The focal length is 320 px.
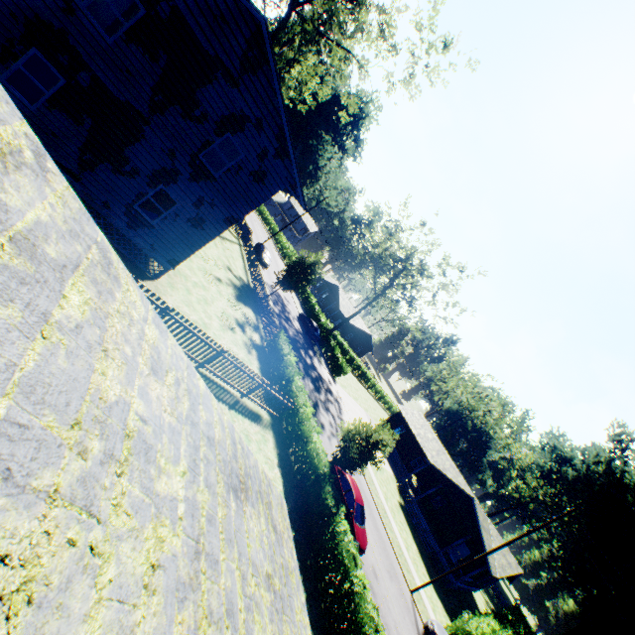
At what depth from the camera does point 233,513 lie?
10.2 ft

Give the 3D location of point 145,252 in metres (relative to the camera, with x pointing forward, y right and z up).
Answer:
(14.73, -7.99, 3.02)

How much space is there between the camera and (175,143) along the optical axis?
12484mm

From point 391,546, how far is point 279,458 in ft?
46.5

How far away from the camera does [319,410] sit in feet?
89.7

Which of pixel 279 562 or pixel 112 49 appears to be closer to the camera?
pixel 279 562

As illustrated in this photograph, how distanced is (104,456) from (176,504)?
0.76 m

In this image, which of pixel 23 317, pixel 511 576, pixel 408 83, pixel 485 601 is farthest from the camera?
pixel 485 601

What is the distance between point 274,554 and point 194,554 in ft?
7.79

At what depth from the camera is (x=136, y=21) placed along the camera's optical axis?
10242 millimetres

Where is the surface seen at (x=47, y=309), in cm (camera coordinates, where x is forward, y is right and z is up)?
(155, -132, 4)

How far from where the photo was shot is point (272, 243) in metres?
64.6

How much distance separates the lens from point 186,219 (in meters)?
14.3

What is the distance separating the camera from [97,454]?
1558 mm

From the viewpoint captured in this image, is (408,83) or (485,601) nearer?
(408,83)

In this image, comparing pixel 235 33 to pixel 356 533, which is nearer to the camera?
pixel 235 33

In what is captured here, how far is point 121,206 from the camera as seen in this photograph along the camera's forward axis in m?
13.3

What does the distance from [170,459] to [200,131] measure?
13.7m

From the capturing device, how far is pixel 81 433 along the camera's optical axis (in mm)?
1503

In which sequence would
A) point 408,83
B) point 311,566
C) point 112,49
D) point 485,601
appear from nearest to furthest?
point 112,49 < point 311,566 < point 408,83 < point 485,601

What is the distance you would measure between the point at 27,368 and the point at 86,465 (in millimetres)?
514

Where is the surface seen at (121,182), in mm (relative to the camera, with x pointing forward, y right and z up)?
(12750, -7869, 5439)

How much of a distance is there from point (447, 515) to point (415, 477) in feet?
17.5
